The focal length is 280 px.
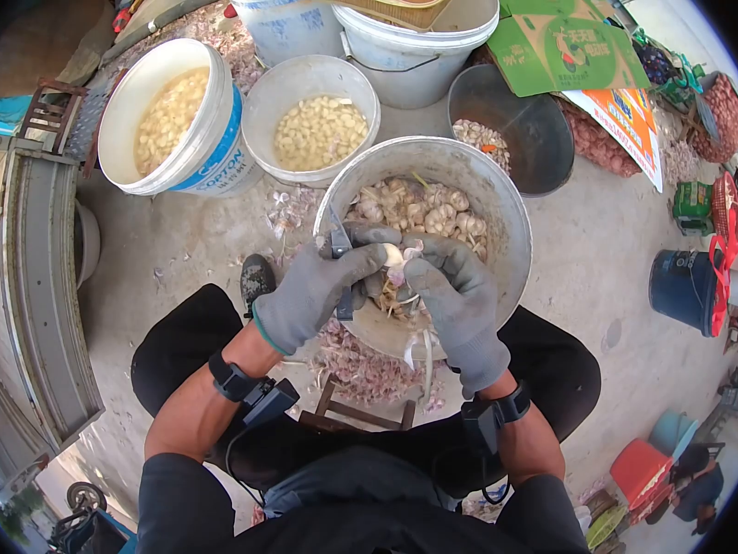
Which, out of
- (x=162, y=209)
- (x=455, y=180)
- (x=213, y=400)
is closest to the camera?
(x=213, y=400)

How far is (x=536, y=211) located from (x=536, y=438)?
2.119ft

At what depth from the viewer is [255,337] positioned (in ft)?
0.829

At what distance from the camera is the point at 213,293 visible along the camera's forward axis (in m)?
0.485

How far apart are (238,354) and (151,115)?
60.1cm

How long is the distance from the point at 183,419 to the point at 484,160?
1.605 ft

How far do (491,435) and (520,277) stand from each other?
234 mm

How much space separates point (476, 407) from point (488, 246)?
0.335 metres

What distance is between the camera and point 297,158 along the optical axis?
61.4cm

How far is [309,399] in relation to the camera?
2.524 ft

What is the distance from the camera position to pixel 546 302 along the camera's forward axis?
2.427 ft

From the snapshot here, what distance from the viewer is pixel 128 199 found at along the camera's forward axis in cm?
69.1

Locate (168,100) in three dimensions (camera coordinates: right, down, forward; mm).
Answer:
(-433, -387, 410)

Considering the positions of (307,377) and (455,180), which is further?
(307,377)

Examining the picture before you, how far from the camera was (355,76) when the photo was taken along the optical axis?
0.441m

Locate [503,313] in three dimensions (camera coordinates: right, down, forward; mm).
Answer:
(200, 54, 383)

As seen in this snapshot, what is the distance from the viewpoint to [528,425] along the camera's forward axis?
0.256m

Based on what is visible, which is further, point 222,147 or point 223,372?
point 222,147

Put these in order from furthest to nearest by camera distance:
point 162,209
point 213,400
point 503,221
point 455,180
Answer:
point 162,209
point 455,180
point 503,221
point 213,400

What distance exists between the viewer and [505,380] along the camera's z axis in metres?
0.259

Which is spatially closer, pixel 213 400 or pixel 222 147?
pixel 213 400

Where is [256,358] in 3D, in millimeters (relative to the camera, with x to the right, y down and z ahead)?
(-111, 81, 257)

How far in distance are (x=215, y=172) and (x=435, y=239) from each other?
0.466 m
